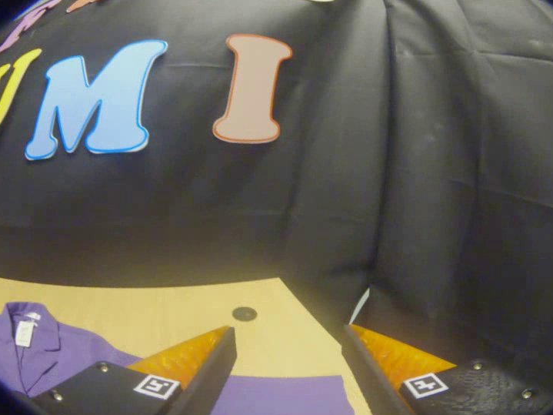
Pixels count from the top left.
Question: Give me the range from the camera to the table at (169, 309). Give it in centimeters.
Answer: Around 46.6 centimeters.

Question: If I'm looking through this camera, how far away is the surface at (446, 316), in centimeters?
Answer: I'd say 45.5 centimeters.

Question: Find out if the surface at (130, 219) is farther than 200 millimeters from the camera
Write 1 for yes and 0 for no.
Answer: 1

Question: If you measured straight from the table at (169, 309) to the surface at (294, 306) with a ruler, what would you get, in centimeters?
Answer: They're about 28.4 centimeters apart.

